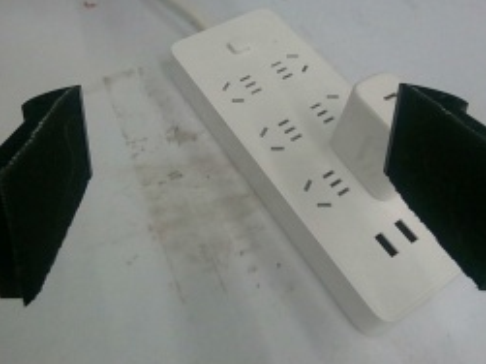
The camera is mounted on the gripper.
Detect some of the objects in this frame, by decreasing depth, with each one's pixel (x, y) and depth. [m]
1. white power strip: [310, 146]; 0.245 m
2. white plug adapter: [361, 136]; 0.215 m

